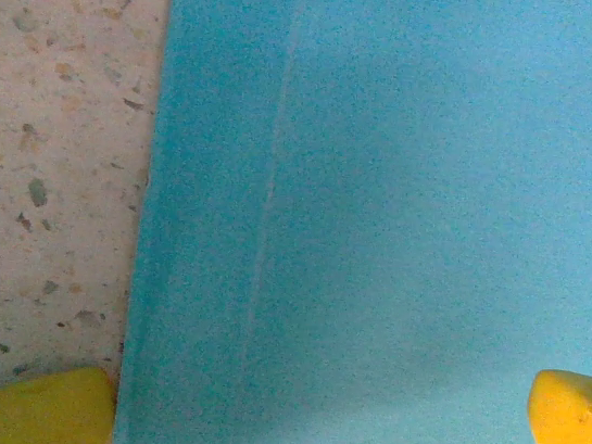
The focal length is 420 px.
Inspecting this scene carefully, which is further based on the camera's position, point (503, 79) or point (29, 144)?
point (503, 79)

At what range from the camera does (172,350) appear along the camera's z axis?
96 mm

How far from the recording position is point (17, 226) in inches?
3.47

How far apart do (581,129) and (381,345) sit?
0.08 metres

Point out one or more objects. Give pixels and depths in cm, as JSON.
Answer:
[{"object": "blue card", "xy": [399, 193], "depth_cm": 10.4}, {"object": "table", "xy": [52, 139], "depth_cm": 8.9}]

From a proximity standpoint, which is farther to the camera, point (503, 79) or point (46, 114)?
point (503, 79)

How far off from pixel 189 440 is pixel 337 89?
3.52 inches

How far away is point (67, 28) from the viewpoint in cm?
8.8

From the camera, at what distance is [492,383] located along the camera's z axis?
112 millimetres

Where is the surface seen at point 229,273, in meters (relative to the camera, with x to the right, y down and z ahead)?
(-0.015, 0.012, 0.097)

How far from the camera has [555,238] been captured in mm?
114

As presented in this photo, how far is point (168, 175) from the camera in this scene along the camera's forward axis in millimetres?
94

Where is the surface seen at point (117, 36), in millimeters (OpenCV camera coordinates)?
(-37, -39, 90)

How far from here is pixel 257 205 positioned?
9.8 cm

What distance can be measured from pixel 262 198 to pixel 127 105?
34 mm

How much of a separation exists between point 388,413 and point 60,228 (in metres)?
0.09

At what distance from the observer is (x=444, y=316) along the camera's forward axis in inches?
4.26
